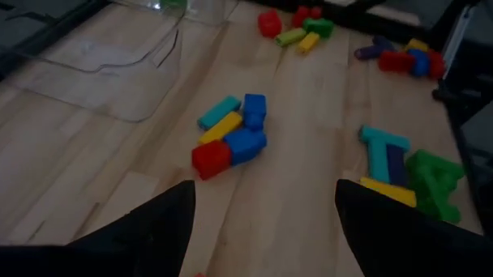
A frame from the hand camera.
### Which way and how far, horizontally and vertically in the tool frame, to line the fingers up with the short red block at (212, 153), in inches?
2.1 inches to the left, 2.5 inches down.

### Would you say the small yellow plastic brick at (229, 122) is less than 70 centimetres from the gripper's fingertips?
Yes.

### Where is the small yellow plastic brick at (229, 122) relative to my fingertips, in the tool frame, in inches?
1.3 inches to the left, 1.6 inches down, 11.0 inches forward.

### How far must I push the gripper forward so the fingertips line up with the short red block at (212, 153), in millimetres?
213 millimetres.

